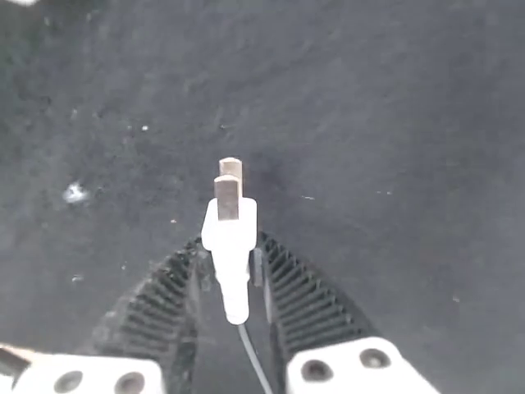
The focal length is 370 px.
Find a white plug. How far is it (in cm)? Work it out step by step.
Pixel: (228, 234)
Opposite edges: (203, 241), (256, 241)
Apparent size = 256 - 203 = 53 px
True size ≈ 1.6 cm
Distance = focal length · true size / apparent size = 370 · 1.6 / 53 = 11.2 cm
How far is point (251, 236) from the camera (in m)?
0.11
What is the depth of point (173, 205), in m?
0.13
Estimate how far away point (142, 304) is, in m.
0.09
